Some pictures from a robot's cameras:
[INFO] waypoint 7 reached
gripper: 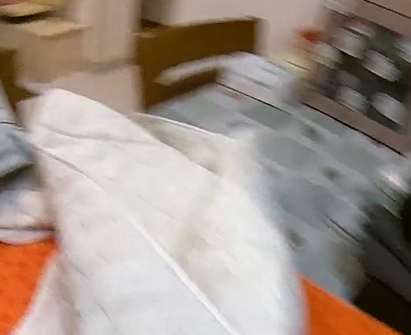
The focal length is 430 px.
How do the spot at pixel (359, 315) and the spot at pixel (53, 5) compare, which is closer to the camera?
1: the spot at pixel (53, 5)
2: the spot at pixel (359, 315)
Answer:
2: the spot at pixel (359, 315)
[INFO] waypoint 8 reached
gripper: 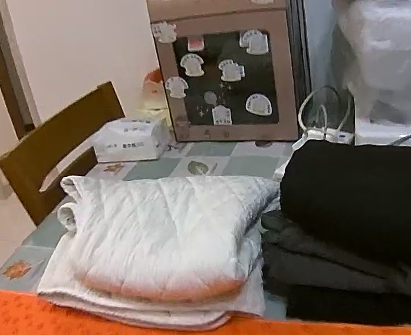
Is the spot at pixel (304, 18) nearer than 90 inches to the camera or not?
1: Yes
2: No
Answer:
1: Yes
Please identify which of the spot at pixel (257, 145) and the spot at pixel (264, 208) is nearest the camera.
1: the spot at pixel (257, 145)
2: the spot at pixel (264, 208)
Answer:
2: the spot at pixel (264, 208)
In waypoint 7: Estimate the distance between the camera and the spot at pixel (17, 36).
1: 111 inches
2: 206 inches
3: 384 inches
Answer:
1: 111 inches
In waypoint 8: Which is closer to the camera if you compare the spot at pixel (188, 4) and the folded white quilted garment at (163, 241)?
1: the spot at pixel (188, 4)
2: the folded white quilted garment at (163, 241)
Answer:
2: the folded white quilted garment at (163, 241)
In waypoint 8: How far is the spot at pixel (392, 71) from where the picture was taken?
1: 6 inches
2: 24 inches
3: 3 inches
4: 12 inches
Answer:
2: 24 inches
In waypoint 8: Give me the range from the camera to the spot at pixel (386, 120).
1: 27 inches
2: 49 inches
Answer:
1: 27 inches
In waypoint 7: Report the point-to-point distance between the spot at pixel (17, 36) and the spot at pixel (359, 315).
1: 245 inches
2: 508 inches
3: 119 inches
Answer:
3: 119 inches
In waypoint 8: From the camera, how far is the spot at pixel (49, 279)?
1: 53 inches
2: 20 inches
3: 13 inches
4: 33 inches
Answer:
2: 20 inches
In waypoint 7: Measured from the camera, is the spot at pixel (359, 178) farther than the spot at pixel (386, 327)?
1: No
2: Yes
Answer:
2: Yes
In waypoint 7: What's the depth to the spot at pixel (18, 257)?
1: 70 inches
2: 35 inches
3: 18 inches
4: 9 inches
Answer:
3: 18 inches
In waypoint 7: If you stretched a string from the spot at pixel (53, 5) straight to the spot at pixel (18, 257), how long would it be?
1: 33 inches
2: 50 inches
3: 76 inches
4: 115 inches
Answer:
4: 115 inches
